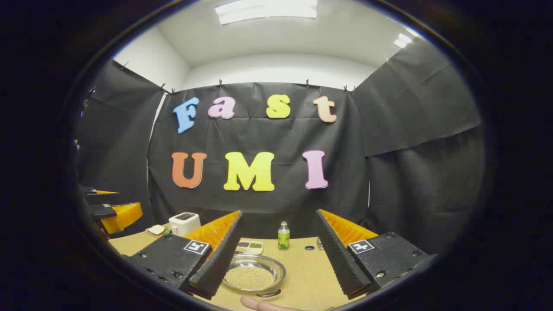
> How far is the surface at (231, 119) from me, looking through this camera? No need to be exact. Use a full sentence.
The surface at (231, 119) sits 42 in from the camera.
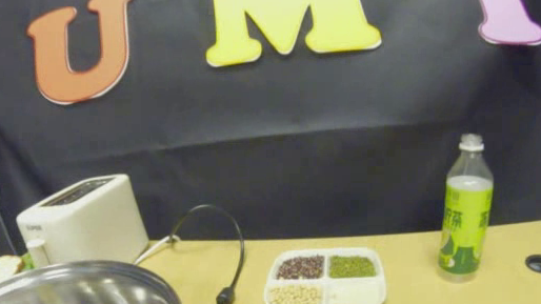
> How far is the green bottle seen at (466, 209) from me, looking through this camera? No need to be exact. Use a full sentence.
The green bottle seen at (466, 209) sits 14 in from the camera.
